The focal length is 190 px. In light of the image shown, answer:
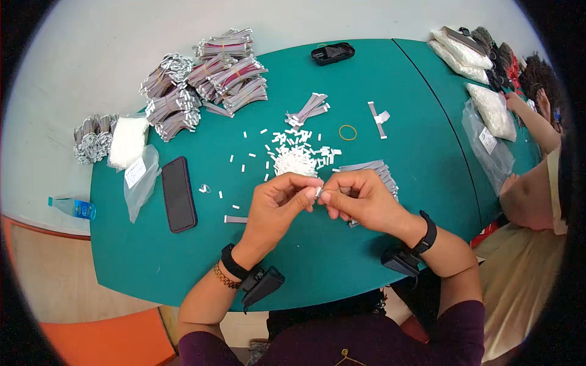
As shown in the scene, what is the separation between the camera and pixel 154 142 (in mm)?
418

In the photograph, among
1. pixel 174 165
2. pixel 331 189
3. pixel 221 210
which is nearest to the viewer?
pixel 331 189

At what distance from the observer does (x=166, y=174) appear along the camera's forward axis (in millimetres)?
371

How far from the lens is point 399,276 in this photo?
25.7 centimetres

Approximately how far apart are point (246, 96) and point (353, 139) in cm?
23.6

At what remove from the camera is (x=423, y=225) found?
19.8 centimetres

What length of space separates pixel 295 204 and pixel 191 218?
0.23m

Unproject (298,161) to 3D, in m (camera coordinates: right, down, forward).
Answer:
(0.022, -0.031, 0.334)

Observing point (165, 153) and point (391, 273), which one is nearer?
point (391, 273)

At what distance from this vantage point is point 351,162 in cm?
32.8

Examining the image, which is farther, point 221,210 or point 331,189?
point 221,210

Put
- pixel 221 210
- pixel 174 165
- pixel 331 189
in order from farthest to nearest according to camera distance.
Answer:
pixel 174 165, pixel 221 210, pixel 331 189

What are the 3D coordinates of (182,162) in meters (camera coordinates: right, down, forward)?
(-0.230, -0.036, 0.371)

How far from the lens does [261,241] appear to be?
0.22m

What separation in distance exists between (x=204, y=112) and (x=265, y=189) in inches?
11.85

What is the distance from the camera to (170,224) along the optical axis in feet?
1.11

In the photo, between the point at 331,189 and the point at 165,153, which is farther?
the point at 165,153

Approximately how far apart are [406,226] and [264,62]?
483 millimetres

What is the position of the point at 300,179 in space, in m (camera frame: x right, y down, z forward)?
(0.018, 0.002, 0.235)

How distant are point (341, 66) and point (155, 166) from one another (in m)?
0.47

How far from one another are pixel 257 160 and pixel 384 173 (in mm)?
232

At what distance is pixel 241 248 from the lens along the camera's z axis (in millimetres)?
233

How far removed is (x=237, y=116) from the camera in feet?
1.28
